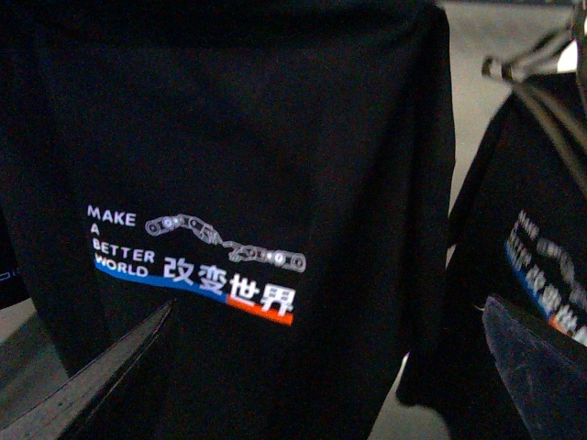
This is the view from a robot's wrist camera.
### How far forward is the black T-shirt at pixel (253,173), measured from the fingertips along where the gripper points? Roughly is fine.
0.18 m along the approach axis.

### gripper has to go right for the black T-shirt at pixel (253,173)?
Nope

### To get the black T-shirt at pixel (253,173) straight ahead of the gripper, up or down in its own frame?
Move the gripper down.

